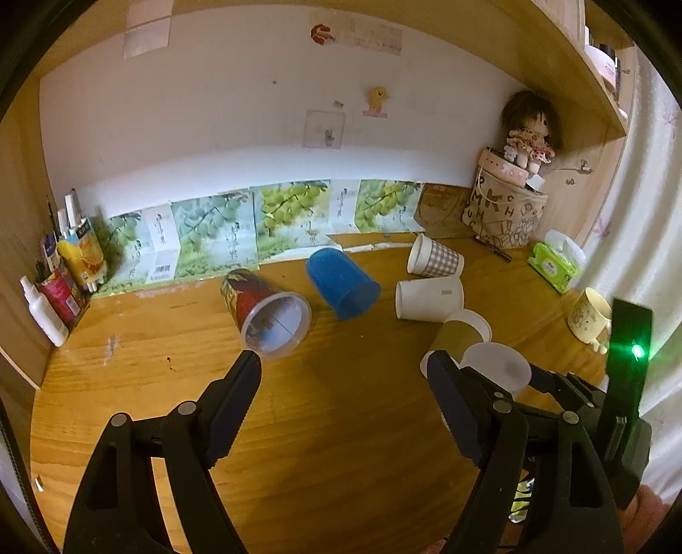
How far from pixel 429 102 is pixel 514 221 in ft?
1.130

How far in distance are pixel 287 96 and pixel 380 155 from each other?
219mm

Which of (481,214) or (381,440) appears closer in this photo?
(381,440)

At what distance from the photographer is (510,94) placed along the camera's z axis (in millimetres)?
428

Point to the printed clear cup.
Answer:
(269, 315)

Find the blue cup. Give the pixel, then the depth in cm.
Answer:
(341,284), 33.8 cm

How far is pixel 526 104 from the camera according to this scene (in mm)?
409

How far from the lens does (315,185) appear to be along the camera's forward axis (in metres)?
0.478

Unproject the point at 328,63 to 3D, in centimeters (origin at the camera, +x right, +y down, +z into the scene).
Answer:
(-2.2, -37.1, 32.0)

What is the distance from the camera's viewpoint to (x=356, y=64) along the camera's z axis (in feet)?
1.093

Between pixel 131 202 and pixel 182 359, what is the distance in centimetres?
31.5

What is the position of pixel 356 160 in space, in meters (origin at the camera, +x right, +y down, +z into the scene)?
(0.029, -0.243, 0.467)

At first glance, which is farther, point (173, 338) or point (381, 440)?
point (173, 338)

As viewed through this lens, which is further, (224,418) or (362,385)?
(362,385)

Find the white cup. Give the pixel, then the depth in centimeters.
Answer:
(499, 367), 19.0 centimeters

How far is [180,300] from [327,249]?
24.7 cm

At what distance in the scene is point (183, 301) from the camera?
0.353 m

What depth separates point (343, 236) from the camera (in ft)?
1.737

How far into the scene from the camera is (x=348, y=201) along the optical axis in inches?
20.69

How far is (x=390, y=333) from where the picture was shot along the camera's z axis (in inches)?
13.99
